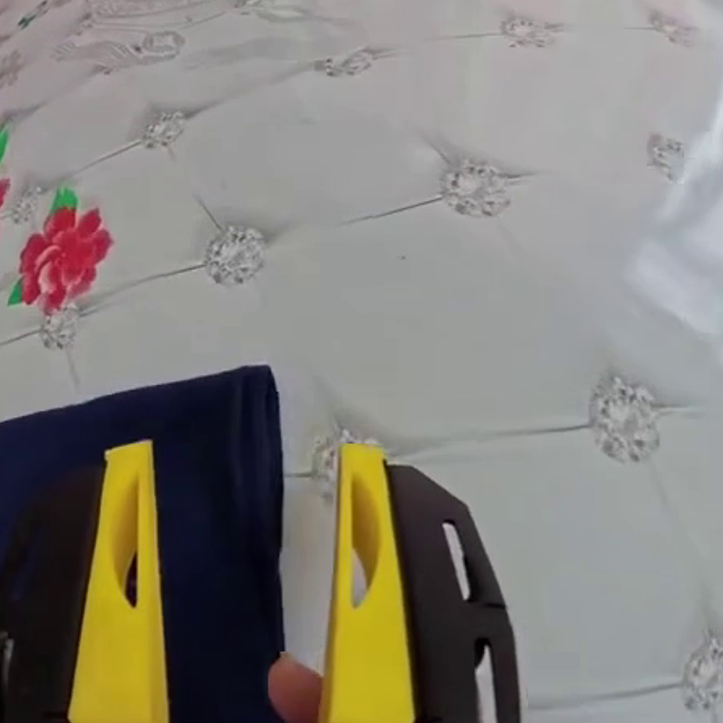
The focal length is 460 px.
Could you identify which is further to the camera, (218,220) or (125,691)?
(218,220)

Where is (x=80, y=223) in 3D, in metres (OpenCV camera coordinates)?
(-0.180, -0.102, 0.264)

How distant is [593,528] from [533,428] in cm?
4.9

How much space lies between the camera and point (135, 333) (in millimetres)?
231

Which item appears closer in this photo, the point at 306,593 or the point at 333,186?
the point at 306,593

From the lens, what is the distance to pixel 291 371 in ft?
0.697

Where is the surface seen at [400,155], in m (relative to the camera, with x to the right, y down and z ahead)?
(0.025, -0.109, 0.239)

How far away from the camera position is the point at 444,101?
24.6 cm

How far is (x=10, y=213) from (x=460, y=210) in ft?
1.069

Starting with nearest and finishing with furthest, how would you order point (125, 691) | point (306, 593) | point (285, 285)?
point (125, 691), point (306, 593), point (285, 285)

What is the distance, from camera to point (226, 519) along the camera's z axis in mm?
179

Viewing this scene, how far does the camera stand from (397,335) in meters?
0.211

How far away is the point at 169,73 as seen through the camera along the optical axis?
0.294 metres

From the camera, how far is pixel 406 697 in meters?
0.058

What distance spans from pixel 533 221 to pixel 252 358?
0.152 meters

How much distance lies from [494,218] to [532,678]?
0.670 feet

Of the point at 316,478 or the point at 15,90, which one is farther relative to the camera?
the point at 15,90

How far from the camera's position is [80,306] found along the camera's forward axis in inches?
9.58

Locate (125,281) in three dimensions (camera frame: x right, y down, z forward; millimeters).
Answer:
(-133, -52, 242)

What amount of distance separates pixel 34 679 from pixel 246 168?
0.865 ft

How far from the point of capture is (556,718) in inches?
6.06

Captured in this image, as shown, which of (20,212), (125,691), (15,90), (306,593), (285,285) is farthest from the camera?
(15,90)
